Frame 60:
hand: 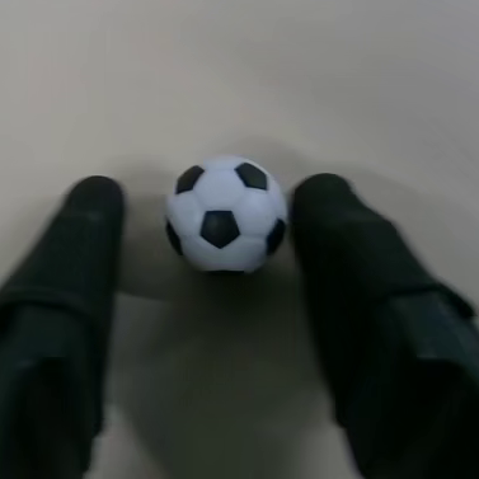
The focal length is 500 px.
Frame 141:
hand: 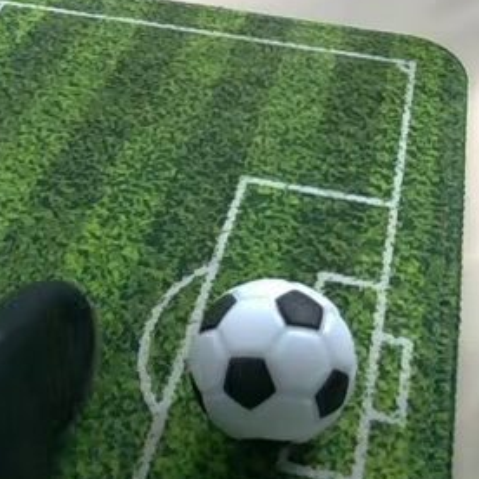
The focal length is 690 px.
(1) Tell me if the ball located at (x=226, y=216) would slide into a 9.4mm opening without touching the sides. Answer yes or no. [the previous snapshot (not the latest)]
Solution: no
